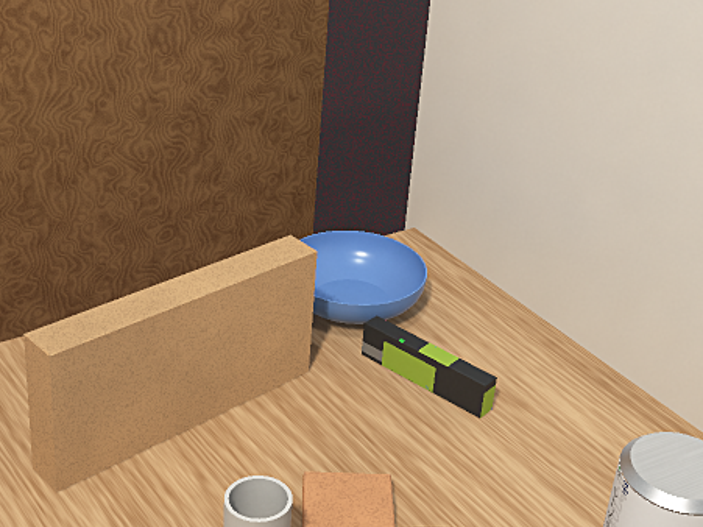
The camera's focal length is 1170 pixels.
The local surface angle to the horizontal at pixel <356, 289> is 0°.
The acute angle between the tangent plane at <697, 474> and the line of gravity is 90°.
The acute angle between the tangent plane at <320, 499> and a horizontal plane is 0°.
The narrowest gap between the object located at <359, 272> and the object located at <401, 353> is 0.5 cm.
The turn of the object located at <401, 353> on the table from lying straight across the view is 40°.
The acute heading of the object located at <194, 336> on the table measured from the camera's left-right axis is 43°.
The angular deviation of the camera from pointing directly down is 60°.
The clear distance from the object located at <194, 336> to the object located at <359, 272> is 3.1 cm.
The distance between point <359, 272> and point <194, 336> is 21.9 cm.
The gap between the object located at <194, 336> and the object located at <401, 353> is 4.2 cm.
